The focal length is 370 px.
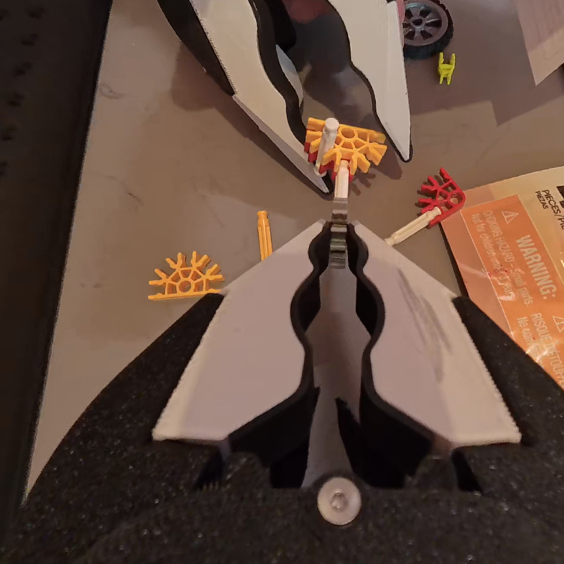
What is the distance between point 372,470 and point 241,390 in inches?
4.84

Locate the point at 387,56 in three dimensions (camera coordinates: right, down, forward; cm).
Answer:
(4.5, -9.5, 14.5)

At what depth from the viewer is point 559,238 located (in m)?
0.16

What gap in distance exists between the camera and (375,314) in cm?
9.7

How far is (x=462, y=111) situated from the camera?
20.1 centimetres

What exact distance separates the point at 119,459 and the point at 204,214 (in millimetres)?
164

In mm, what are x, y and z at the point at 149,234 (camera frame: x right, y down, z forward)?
(-70, -27, 219)

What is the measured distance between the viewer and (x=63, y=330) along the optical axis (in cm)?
21.4

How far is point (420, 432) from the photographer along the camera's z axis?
0.209ft

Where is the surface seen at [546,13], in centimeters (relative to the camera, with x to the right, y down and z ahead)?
(12.2, -12.5, 14.8)

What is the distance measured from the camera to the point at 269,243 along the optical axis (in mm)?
200

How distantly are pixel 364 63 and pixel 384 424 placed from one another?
14.5 cm

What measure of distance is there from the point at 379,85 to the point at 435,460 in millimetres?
149

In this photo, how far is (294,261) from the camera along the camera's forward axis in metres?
0.11

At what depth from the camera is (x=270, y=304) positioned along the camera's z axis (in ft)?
0.31

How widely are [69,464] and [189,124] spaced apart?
0.686ft

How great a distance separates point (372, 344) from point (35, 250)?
19.7cm

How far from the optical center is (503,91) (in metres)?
0.20
